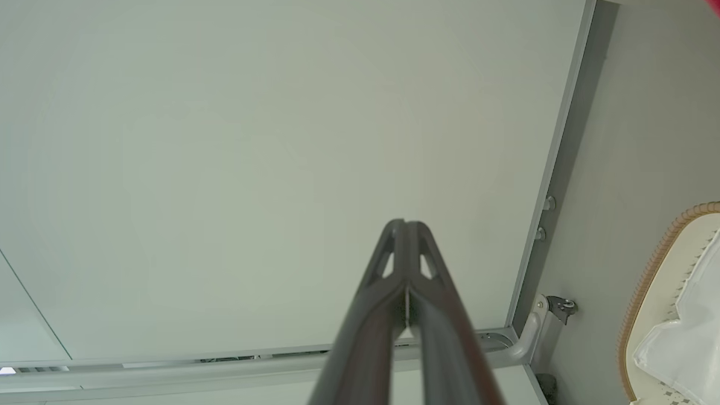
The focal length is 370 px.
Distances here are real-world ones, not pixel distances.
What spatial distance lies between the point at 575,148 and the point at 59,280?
1167 millimetres

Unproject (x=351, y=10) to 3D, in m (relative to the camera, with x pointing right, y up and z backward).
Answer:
(-0.013, 0.315, -0.597)

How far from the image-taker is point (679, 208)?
0.500 m

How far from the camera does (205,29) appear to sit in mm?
611

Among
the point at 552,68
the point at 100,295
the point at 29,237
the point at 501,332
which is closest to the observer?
the point at 552,68

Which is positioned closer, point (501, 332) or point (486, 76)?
point (486, 76)

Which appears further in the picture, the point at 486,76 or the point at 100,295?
the point at 100,295

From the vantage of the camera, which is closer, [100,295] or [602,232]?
[602,232]

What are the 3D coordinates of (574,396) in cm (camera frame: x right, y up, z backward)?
(48.9, -44.5, -78.7)

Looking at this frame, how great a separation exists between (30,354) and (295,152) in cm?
81.8

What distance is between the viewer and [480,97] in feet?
2.188

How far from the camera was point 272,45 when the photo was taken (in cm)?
62.4

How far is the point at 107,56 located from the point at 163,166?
201 millimetres

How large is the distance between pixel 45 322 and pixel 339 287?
2.184 feet

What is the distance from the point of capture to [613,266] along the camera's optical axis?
647 mm

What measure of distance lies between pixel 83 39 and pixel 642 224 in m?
0.973

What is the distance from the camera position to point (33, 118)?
2.194ft

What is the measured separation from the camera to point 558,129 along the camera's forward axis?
699mm

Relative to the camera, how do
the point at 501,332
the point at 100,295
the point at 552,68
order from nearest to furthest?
1. the point at 552,68
2. the point at 100,295
3. the point at 501,332

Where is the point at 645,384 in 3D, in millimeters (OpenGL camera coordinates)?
(360, -232, -424)

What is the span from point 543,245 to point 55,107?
1.062m

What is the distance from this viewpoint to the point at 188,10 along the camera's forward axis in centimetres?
59.8

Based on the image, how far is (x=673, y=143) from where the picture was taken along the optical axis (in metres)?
0.506
